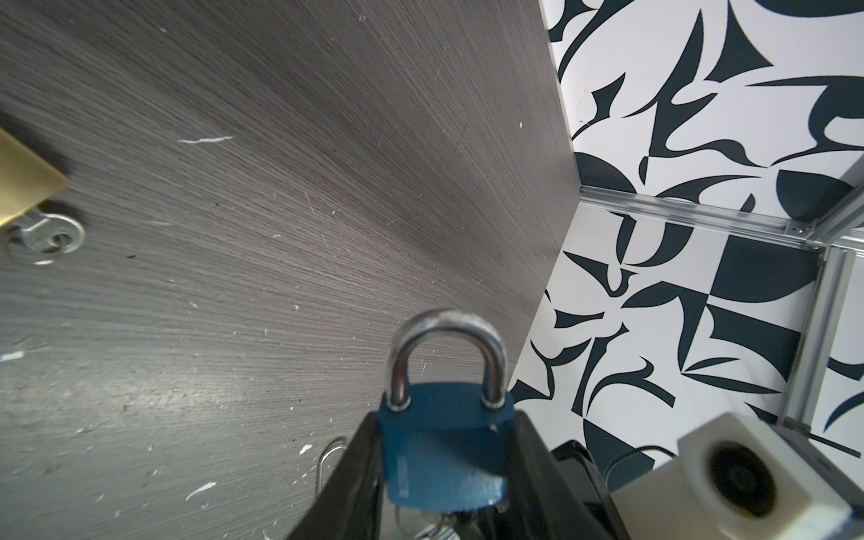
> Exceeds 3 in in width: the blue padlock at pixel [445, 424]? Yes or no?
No
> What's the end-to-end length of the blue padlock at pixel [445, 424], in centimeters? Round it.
About 6 cm, I think.
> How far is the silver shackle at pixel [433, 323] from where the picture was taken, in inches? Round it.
3 in.
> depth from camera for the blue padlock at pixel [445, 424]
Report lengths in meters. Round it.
That's 0.08 m.
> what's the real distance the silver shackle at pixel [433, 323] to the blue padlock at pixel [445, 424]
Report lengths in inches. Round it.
About 1 in apart.
